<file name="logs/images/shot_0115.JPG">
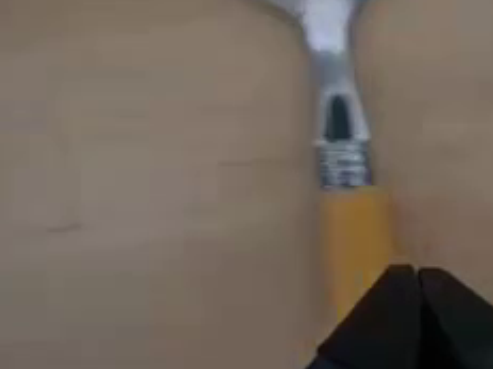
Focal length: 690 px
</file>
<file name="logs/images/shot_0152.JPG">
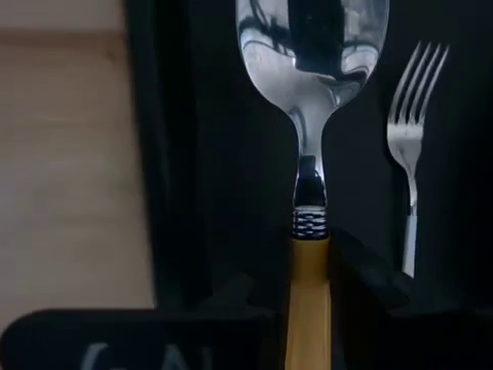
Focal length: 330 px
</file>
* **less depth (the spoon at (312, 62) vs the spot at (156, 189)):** the spoon at (312, 62)
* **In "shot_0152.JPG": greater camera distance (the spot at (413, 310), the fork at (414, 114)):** the fork at (414, 114)
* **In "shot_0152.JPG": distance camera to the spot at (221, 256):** 15.0 centimetres
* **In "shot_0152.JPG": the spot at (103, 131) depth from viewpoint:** 13.5 centimetres
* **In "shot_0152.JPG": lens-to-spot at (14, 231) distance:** 13.3 centimetres
